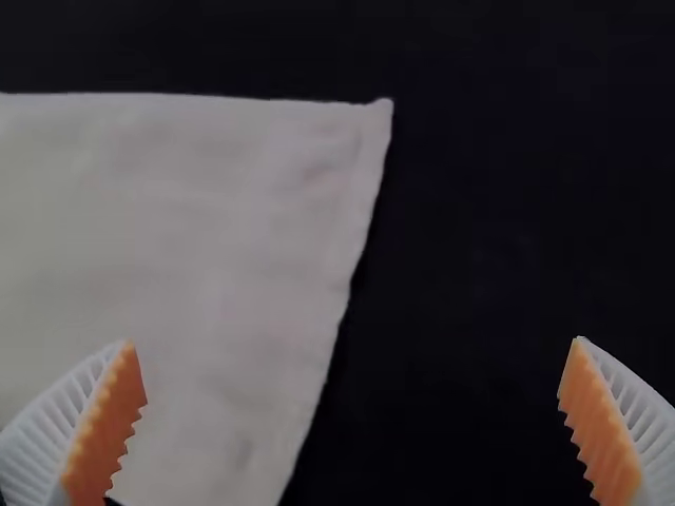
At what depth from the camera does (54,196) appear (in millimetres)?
365

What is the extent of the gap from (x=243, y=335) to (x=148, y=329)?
2.17 inches

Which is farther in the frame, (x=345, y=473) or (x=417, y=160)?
(x=417, y=160)

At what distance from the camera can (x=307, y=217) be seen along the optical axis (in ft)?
1.096

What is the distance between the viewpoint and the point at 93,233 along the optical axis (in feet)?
1.121

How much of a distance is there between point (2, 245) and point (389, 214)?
0.271 meters

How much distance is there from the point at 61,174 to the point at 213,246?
151 millimetres

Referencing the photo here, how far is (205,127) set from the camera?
0.387 metres

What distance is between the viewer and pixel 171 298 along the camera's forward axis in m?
0.312

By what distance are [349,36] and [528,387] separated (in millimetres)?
305

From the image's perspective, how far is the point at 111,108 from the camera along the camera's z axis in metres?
0.407

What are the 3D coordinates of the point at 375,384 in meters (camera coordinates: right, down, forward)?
(0.015, 0.058, 0.278)

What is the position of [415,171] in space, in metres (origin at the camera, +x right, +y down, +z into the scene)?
(0.042, -0.057, 0.346)

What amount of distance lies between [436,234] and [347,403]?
107 millimetres

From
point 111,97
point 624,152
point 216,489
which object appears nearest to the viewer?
point 216,489

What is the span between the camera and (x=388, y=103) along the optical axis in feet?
1.240

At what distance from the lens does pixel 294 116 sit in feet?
1.255

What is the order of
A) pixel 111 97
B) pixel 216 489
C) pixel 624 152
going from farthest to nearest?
pixel 111 97 → pixel 624 152 → pixel 216 489

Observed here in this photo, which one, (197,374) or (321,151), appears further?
(321,151)

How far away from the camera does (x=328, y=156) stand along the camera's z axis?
35.8cm

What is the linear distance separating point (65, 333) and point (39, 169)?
15.6 centimetres

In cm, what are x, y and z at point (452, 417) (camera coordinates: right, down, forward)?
(5.1, 7.2, 26.3)

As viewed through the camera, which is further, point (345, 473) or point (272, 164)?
point (272, 164)
